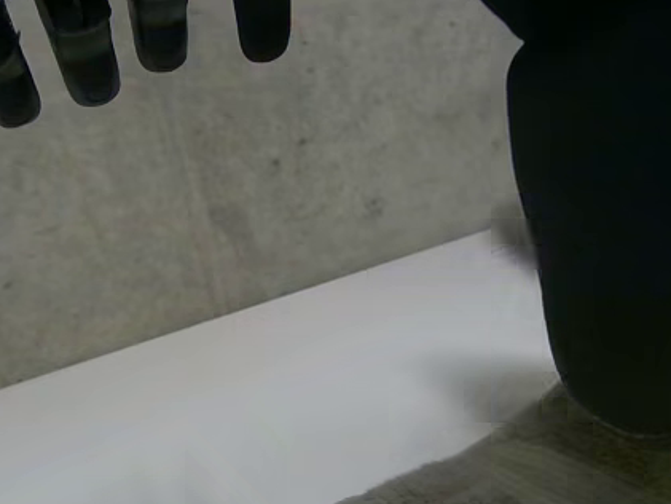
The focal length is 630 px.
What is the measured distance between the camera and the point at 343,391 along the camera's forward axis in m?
0.479

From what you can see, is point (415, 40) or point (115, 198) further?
point (415, 40)

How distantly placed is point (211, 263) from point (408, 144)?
283 mm

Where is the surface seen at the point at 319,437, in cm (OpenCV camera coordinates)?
(-1.1, 12.7, 42.0)

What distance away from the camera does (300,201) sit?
0.727 metres

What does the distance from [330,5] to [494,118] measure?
0.264 metres

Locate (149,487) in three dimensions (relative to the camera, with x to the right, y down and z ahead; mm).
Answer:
(-122, 154, 392)

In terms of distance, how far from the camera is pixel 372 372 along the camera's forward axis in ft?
1.644

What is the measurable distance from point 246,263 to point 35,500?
362 millimetres

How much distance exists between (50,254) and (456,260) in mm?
450

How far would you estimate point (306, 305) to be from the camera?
0.688 m

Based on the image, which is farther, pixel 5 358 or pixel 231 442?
pixel 5 358

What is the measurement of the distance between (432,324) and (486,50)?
0.408 meters

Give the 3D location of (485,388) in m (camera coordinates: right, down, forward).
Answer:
(0.107, 0.098, 0.451)

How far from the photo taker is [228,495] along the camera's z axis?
0.372 m

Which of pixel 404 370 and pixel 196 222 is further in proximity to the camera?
pixel 196 222

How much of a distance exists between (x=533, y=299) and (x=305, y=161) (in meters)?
0.292

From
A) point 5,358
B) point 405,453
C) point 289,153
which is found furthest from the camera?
point 289,153

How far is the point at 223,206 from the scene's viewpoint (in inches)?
27.05

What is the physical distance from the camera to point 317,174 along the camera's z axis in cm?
73.3

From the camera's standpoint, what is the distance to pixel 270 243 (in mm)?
718

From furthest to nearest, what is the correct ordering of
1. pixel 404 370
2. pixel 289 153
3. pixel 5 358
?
pixel 289 153 > pixel 5 358 > pixel 404 370

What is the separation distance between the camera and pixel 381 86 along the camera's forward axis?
2.472 feet
